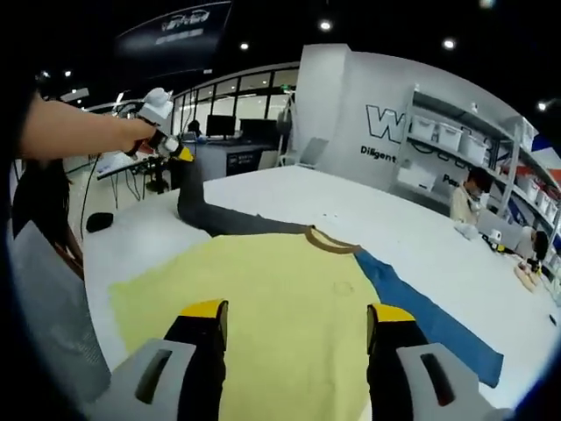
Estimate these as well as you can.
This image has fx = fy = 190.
The distance from the camera to the surface at column 242, row 158 minus the distance to the shirt at column 264, row 298 comes out to 1993 millimetres.
The distance from the camera to the white table at column 394, row 220 minus the distance to the surface at column 363, row 353 comes out to 410 millimetres.
The distance from the camera to the surface at column 383, row 151 minus the distance to the surface at column 160, row 146 comes out to 1919 millimetres.
The distance from the camera to the surface at column 280, row 153 minus the distance to the surface at column 301, row 369 comes out to 2452 millimetres.
The depth of the surface at column 439, row 251 is 424 millimetres.
